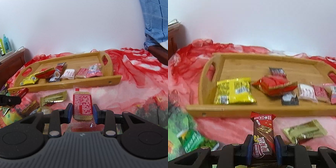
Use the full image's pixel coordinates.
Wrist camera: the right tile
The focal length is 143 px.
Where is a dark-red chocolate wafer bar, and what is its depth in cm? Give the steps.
Location: (263, 136)
Edge pixels: (253, 135), (273, 135)
Apparent span = 273 − 253 = 20 px
Real span ≈ 1.9 cm
Distance from the camera = focal length × real span / apparent span = 143 × 1.9 / 20 = 13.6 cm
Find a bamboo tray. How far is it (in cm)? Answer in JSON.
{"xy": [275, 110], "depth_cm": 24.5}
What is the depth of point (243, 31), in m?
0.606
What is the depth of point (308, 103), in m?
0.292
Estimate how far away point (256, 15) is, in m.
0.561
